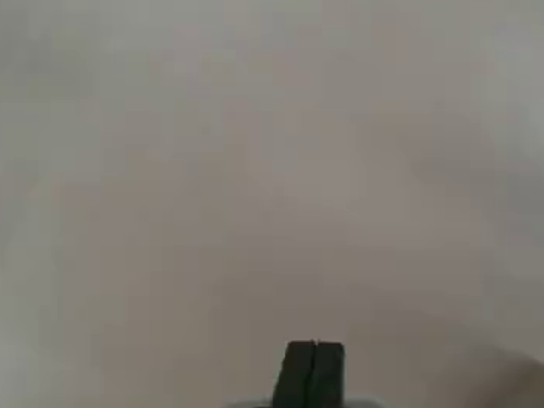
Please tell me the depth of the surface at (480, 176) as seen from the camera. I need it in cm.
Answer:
42.7
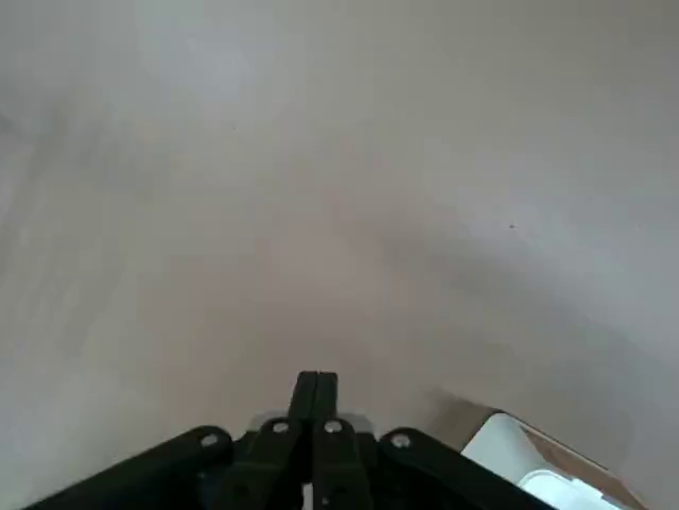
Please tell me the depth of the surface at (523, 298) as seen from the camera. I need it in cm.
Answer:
45.0
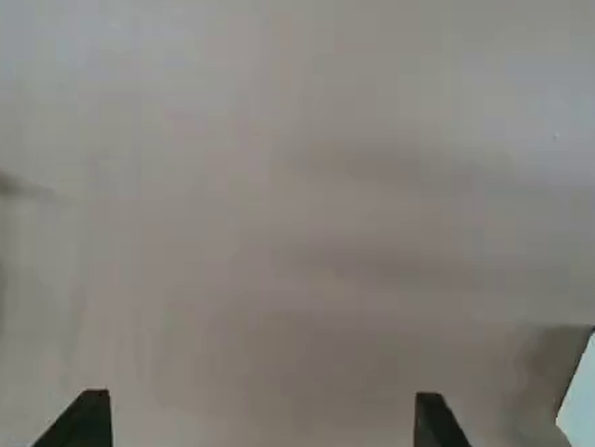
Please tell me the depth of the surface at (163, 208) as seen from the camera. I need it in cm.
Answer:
52.5
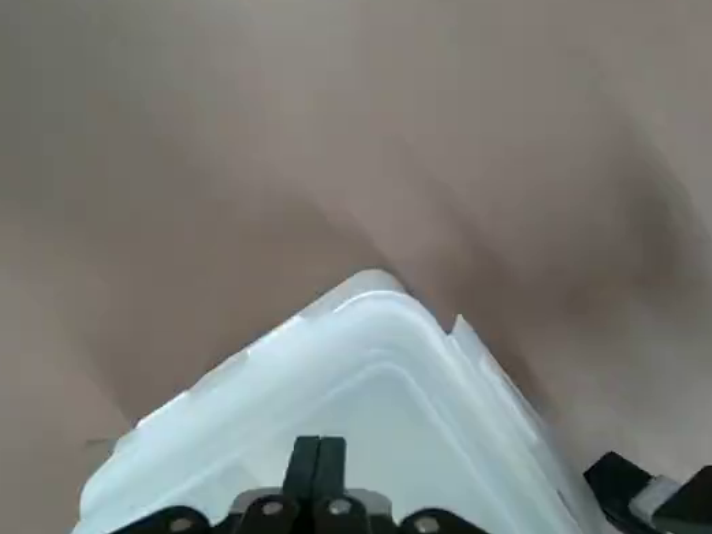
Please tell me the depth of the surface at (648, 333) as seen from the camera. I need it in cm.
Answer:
28.6
